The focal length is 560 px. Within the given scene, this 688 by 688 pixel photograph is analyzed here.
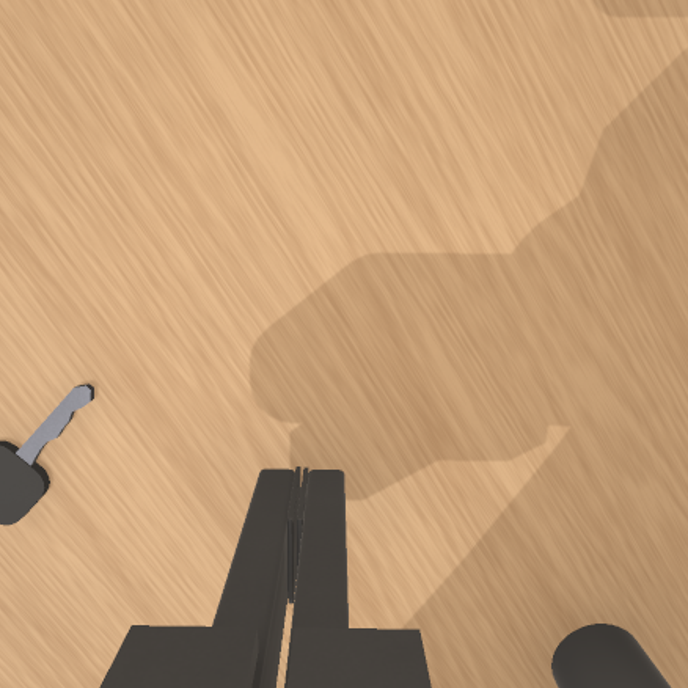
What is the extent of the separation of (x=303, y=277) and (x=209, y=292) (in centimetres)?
2.8

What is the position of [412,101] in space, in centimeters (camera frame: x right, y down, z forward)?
(1.8, -6.6, 15.4)

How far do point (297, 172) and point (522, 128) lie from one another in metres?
0.063

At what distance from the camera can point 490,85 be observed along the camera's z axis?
154mm

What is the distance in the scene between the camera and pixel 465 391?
0.171 meters

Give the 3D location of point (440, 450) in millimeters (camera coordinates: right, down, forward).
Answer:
(30, 33, 174)

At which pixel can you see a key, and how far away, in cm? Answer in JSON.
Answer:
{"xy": [18, 467], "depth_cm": 16.9}

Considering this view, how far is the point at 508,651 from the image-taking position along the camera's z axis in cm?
18.9

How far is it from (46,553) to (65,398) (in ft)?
0.182

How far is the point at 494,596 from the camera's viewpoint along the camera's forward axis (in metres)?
0.185

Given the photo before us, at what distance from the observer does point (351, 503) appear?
177 mm

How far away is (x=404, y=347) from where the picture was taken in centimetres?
16.8

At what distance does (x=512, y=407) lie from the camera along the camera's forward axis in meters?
0.172

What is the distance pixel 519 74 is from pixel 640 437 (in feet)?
0.370

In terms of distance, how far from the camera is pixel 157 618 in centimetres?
18.5
